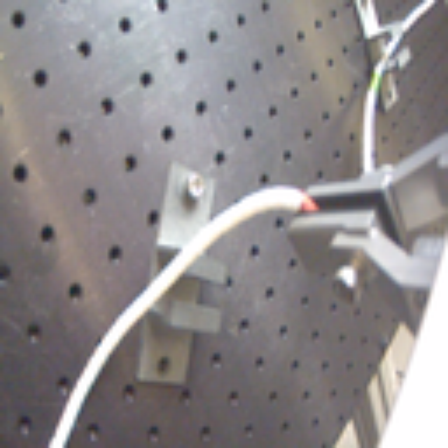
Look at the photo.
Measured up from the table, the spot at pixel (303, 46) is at 0.000 m.
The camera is 0.175 m above the table.
